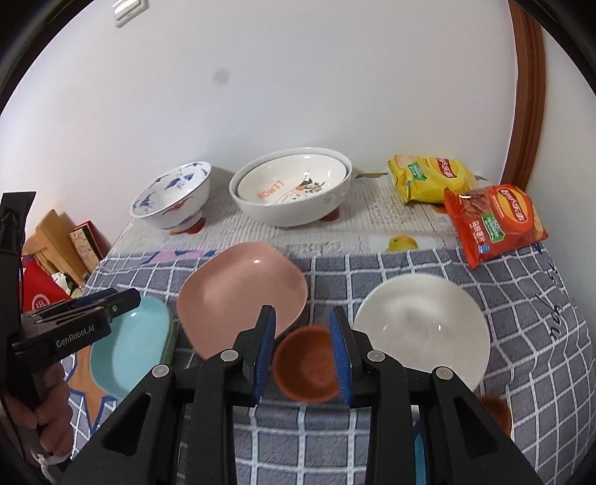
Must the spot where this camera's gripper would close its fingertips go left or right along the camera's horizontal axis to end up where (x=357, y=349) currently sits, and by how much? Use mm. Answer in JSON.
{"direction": "right", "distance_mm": 20}

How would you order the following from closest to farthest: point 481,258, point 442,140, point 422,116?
point 481,258, point 422,116, point 442,140

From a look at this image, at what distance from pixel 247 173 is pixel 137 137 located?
1.026ft

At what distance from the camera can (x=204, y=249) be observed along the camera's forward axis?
1.101 feet

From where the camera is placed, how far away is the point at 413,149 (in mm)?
401

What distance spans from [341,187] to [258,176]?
178 millimetres

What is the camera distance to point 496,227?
8.93 inches

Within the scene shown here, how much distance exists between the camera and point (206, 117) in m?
0.372

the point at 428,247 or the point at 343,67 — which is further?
the point at 343,67

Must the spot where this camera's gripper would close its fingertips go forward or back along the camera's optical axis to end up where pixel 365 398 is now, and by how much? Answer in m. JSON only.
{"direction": "back", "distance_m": 0.065}

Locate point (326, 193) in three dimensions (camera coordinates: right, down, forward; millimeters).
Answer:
(31, -78, 286)

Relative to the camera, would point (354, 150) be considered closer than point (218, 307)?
No

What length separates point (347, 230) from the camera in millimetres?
330

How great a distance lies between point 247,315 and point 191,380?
0.190 meters

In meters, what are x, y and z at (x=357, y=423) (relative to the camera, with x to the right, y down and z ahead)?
(0.047, 0.146, 0.156)

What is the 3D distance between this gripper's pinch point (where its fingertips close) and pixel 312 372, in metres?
0.103

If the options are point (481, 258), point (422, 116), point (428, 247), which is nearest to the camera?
point (481, 258)

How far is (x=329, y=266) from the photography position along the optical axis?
286 mm

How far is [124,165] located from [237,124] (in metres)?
0.335

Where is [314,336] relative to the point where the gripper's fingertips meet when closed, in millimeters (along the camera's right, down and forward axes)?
(10, 40, 76)

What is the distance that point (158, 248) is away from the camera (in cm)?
37.8

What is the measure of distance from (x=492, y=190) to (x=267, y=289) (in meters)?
0.357

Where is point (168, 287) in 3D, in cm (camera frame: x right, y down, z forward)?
(-19.6, 4.9, 29.3)

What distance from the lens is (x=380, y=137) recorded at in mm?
393

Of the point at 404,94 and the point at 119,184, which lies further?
the point at 119,184

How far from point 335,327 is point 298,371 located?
126 mm

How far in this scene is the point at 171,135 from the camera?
1.285 ft
